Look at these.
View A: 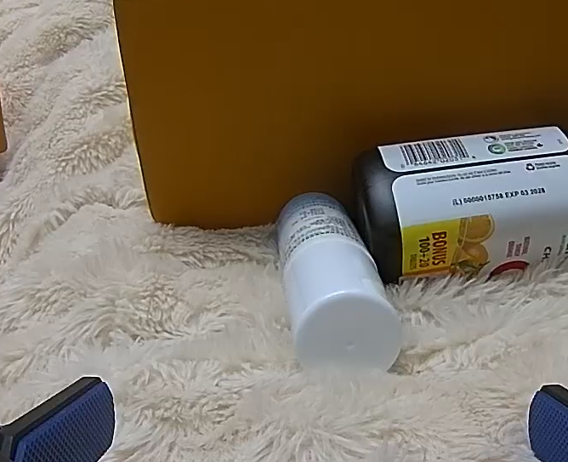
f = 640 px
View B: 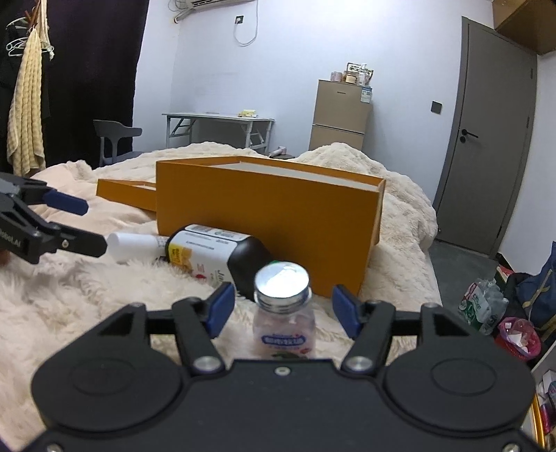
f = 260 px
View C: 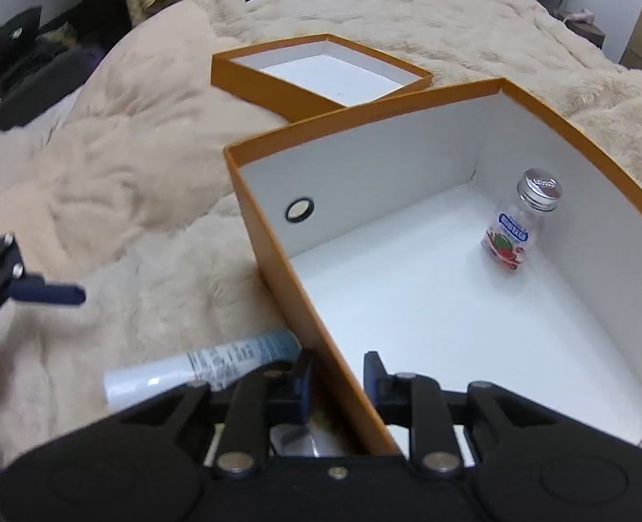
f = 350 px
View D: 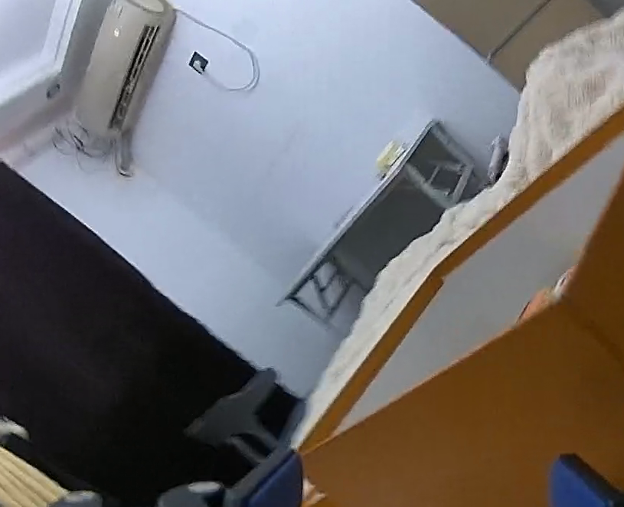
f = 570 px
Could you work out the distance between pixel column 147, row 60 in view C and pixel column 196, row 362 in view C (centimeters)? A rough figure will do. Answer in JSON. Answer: {"answer_cm": 63}
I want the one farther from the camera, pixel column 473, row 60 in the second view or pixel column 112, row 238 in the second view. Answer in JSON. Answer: {"answer": "pixel column 473, row 60 in the second view"}
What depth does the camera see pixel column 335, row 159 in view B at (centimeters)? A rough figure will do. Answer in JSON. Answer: {"answer_cm": 78}
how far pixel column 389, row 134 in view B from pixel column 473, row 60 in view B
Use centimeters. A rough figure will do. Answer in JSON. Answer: {"answer_cm": 108}
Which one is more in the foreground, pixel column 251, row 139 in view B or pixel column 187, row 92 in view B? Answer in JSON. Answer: {"answer": "pixel column 251, row 139 in view B"}
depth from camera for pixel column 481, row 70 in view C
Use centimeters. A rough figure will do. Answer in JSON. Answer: {"answer_cm": 56}
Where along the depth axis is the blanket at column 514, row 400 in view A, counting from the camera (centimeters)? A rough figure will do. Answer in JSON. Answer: {"answer_cm": 17}
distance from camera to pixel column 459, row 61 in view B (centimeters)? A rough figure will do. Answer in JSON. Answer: {"answer_cm": 143}
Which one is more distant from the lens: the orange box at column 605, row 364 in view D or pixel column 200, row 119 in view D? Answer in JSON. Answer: {"answer": "pixel column 200, row 119 in view D"}
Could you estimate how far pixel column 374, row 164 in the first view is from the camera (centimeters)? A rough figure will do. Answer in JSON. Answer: {"answer_cm": 25}
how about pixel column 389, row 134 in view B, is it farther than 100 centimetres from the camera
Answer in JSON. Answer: {"answer": true}
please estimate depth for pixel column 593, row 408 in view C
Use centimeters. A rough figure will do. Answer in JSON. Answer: {"answer_cm": 18}
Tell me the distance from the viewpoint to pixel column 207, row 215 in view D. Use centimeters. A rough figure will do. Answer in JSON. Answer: {"answer_cm": 315}
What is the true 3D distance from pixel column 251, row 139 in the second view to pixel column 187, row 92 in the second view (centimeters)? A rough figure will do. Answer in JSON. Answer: {"answer_cm": 112}
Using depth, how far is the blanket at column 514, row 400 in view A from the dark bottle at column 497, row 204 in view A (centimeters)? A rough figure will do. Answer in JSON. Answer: {"answer_cm": 9}
